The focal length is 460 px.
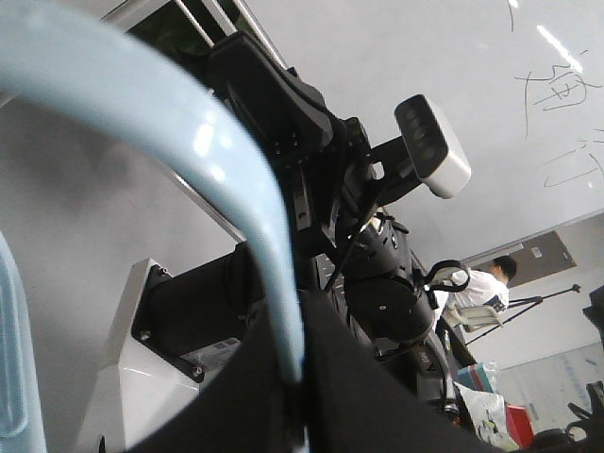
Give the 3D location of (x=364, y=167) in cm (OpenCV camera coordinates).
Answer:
(5.1, -2.7, 31.0)

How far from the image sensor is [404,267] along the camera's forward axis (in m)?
0.371

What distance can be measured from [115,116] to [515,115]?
116.4 centimetres

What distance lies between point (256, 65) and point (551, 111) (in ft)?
3.360

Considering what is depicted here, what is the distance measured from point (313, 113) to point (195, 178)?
9.08 inches

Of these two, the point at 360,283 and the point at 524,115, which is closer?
the point at 360,283

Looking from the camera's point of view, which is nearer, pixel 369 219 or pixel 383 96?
pixel 369 219

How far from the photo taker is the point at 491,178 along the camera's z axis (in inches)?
47.10

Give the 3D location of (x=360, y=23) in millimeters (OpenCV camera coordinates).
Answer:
(142, -362, 917)

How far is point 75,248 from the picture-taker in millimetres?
1096

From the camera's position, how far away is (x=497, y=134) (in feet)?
3.618

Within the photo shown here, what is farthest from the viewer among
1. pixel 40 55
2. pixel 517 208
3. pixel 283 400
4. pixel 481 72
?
pixel 517 208

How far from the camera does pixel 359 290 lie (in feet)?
1.222

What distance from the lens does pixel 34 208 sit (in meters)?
1.030

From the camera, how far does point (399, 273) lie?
14.33 inches

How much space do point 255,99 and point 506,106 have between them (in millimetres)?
947

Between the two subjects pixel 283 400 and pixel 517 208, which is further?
pixel 517 208

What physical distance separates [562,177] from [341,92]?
0.638 metres

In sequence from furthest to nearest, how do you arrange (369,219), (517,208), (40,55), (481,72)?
(517,208) → (481,72) → (369,219) → (40,55)

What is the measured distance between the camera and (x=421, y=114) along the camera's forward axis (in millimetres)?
284

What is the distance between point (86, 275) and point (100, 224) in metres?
0.161

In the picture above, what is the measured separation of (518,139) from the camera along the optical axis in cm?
111.5

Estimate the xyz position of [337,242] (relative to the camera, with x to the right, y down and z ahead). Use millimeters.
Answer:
(34, 23, 315)
